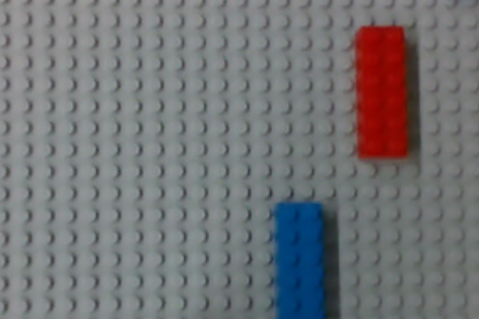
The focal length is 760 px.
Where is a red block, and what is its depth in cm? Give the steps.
Location: (382, 39)
Edge pixels: (382, 27), (382, 157)
Size in the image = 157 − 27 = 130 px
Actual size ≈ 4.7 cm
Depth = focal length × actual size ÷ size in the image = 760 × 4.7 ÷ 130 = 27.5 cm
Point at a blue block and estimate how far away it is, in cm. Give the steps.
Location: (299, 216)
Edge pixels: (277, 271), (323, 270)
Size in the image = √((323 − 277)² + (271 − 270)²) = 46 px
Actual size ≈ 1.6 cm
Depth = focal length × actual size ÷ size in the image = 760 × 1.6 ÷ 46 = 26.4 cm
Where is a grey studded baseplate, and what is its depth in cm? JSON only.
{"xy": [10, 80], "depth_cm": 27.6}
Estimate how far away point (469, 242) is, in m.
0.282
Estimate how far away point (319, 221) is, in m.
0.269
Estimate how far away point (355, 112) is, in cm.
28.3
